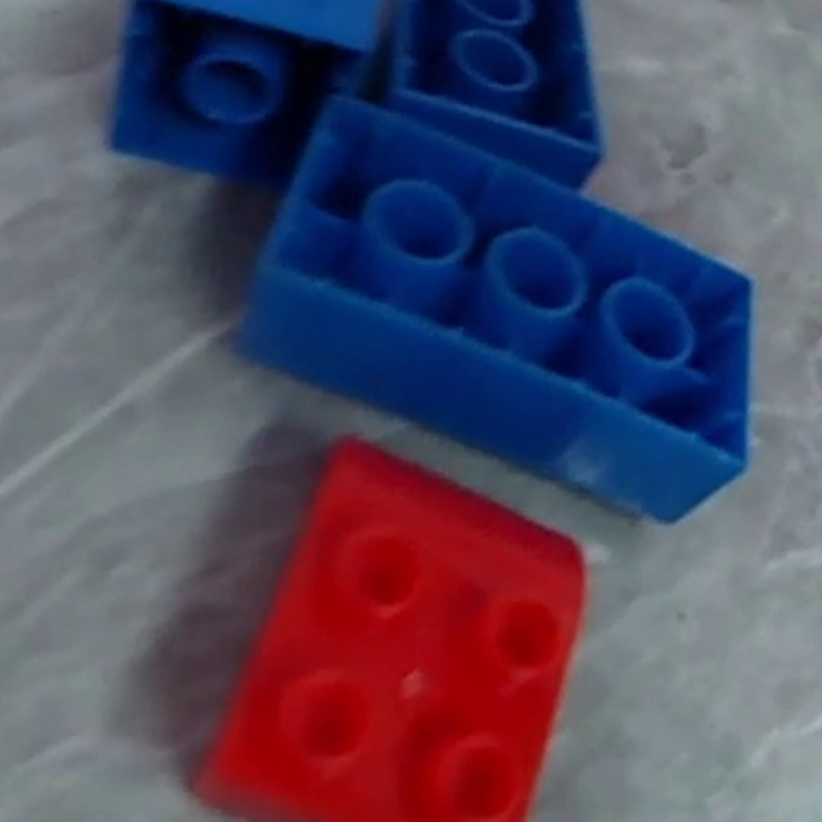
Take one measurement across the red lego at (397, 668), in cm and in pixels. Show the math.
Physical size ≈ 3.1 cm
Edge pixels: (272, 616), (548, 732)
Size in the image = sqrt((548 - 272)^2 + (732 - 616)^2) = 299 px
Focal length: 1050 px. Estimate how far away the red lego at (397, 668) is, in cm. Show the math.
Distance = focal length * physical size / size in the image = 1050 * 3.1 / 299 = 10.9 cm
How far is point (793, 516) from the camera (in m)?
0.147
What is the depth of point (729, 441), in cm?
12.4
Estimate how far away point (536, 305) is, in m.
0.121
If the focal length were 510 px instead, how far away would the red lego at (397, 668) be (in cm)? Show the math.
Distance = focal length * physical size / size in the image = 510 * 3.1 / 299 = 5.3 cm
